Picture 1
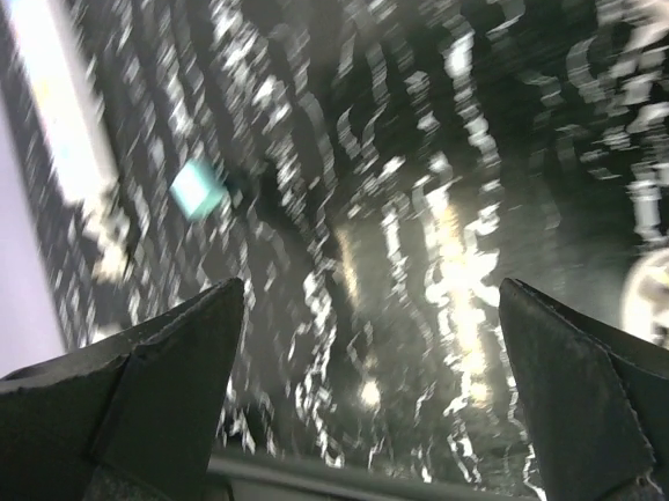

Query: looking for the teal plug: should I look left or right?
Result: Left.
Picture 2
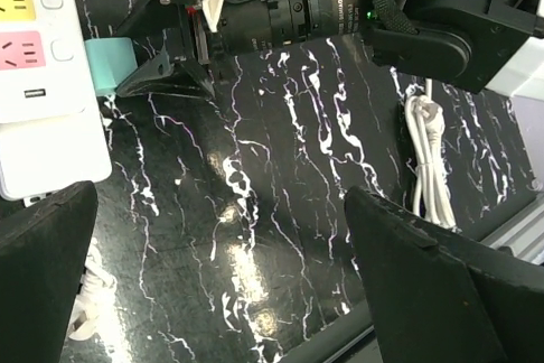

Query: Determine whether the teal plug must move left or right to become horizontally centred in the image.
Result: Right.
